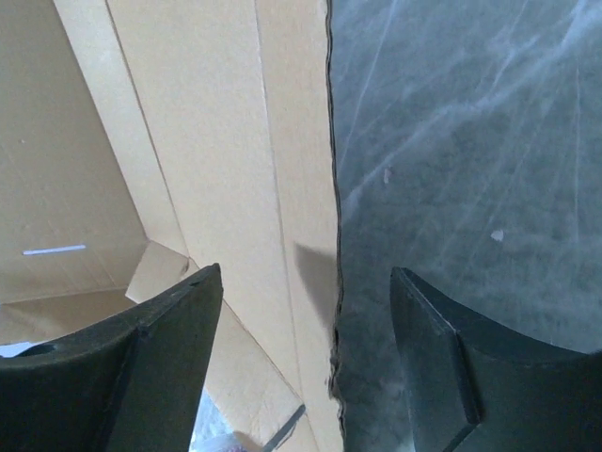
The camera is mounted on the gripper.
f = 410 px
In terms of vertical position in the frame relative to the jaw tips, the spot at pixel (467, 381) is further down.
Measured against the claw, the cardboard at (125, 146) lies left.
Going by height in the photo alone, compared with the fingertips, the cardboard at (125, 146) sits higher.
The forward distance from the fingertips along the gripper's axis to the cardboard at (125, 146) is 17.5 cm.
